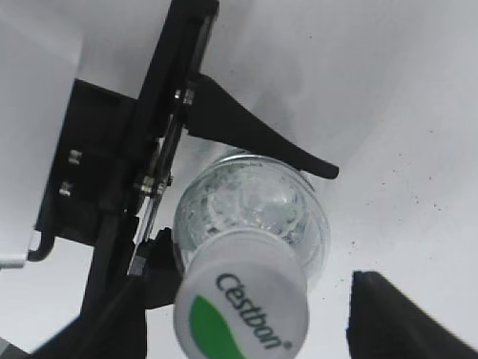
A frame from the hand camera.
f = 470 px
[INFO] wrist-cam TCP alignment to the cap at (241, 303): Left: 0.2 centimetres; up: 0.8 centimetres.
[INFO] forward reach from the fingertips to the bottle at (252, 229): 1.3 centimetres.
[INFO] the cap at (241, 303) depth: 11.1 centimetres.
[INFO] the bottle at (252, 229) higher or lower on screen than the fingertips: Higher.
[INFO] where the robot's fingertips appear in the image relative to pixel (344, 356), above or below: Above.
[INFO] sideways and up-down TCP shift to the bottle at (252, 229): Right: 0.1 centimetres; up: 1.7 centimetres.
